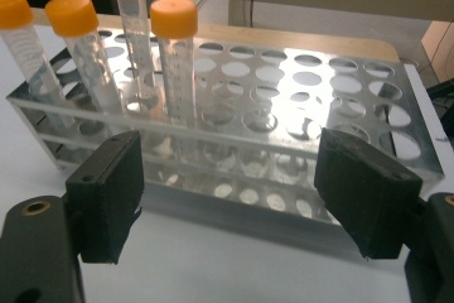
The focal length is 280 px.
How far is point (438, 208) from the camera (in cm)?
6.2
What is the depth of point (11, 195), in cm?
20.8
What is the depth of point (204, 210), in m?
0.196
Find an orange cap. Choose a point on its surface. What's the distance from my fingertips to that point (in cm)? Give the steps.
Where the fingertips would meet: at (231, 167), depth ≈ 11.2 cm
Orange cap: at (174, 13), depth ≈ 11.2 cm
Ahead = object depth - fingertip depth = 11.2 - 11.2 = 0.0 cm
Right of the fingertips ≈ -2.3 cm
Down from the fingertips ≈ -6.3 cm
Total distance = sqrt(ahead^2 + right^2 + down^2) = sqrt(0.0^2 + (-2.3)^2 + (-6.3)^2) = 6.7 cm
